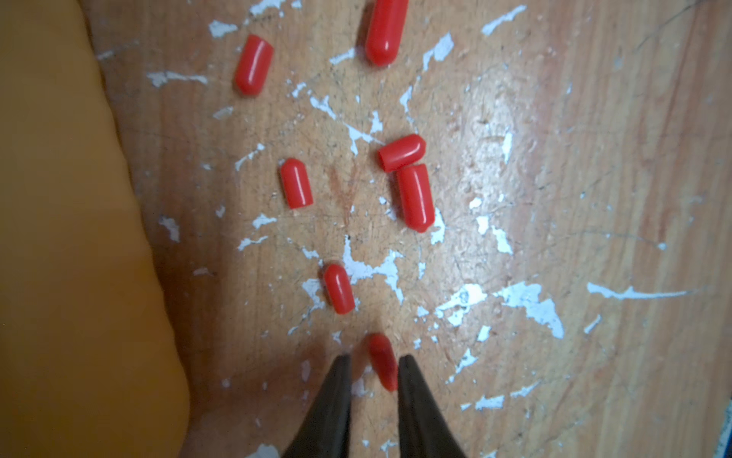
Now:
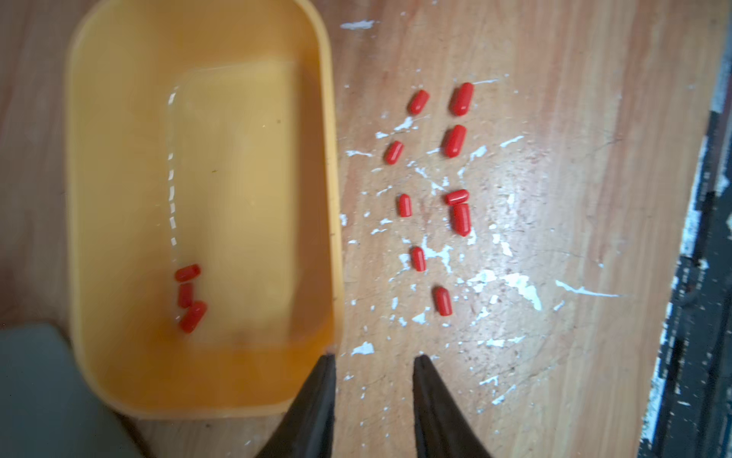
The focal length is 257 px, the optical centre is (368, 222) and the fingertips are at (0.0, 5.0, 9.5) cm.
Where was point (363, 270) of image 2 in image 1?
[233, 323]
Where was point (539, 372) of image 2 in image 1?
[561, 432]
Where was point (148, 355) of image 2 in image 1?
out of view
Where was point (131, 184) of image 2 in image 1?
out of view
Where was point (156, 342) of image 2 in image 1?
out of view
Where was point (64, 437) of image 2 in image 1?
out of view
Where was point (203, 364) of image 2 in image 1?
out of view
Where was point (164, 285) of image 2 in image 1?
out of view
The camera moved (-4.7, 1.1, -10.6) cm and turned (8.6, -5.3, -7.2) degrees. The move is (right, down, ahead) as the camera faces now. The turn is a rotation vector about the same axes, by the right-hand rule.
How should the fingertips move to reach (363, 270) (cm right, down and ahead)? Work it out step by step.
Same point in image 1: (233, 323)
Lens distortion: small
With the camera's turn undone = (233, 323) rotated by (-8.6, 5.3, 7.2) degrees = (240, 347)
Disparity in x = 240 - 363 = -123 px
Pixels from centre = 240 - 368 = -128 px
Depth = (focal length · move right - pixels from centre · move ahead) / disparity = (257 · (-4.7) - (-128) · (-10.6)) / (-123) = (-1207.9 - 1356.8) / (-123) = -2564.7 / (-123) = 20.9 cm
Right of the camera ≈ -0.5 cm
Down from the camera ≈ 3.7 cm
Offset = (right, down, depth) - fingertips = (-0.5, 3.7, 20.9) - (0.0, 5.0, 9.5) = (-0.5, -1.3, 11.4) cm
Would closing now pinch that exact spot? no
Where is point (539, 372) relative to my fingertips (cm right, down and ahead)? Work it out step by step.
Same point in image 1: (561, 432)
Lens distortion: small
With the camera's turn undone = (561, 432) rotated by (-8.6, 5.3, 7.2) degrees = (601, 561)
Disparity in y = 561 - 372 = 189 px
Pixels from centre = 561 - 222 = 339 px
Depth = (focal length · move down - pixels from centre · move ahead) / disparity = (257 · 1.1 - 339 · (-10.6)) / 189 = (282.7 - (-3593.4)) / 189 = 3876.1 / 189 = 20.5 cm
Right of the camera ≈ 13.6 cm
Down from the camera ≈ 11.3 cm
Offset = (right, down, depth) - fingertips = (13.6, 11.3, 20.5) - (0.0, 5.0, 9.5) = (13.6, 6.3, 11.0) cm
Would closing now pinch that exact spot? no
